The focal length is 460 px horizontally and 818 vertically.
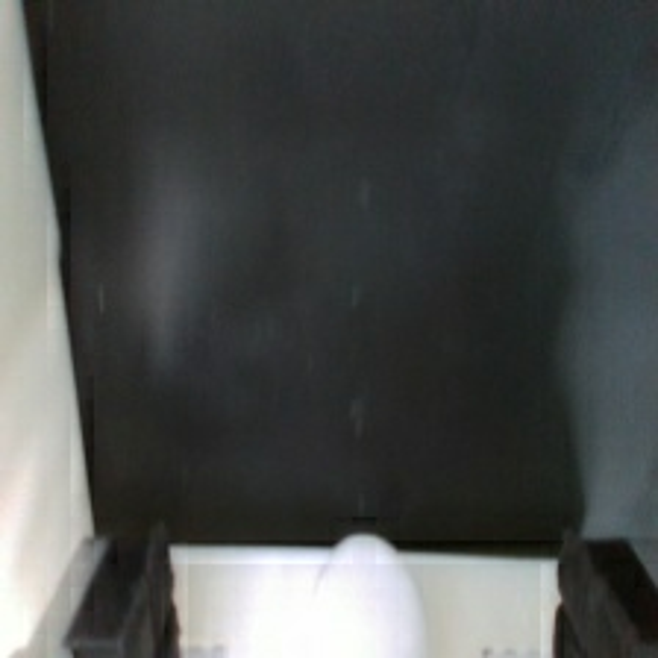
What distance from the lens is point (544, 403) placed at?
0.10m

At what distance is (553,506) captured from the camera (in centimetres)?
11.1

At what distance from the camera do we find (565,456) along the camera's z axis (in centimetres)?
10.7

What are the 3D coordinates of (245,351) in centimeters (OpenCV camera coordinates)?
(-1.9, 0.3, 9.8)

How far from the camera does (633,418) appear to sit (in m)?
0.10

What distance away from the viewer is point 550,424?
10.5 cm

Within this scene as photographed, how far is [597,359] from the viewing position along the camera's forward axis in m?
0.10

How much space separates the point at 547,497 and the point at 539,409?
1.5 cm

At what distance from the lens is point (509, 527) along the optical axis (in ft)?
0.34

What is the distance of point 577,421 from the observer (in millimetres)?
105

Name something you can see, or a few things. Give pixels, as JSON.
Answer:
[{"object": "counter", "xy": [353, 265]}]

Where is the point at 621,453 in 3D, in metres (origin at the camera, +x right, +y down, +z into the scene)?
(0.066, 0.017, 0.108)
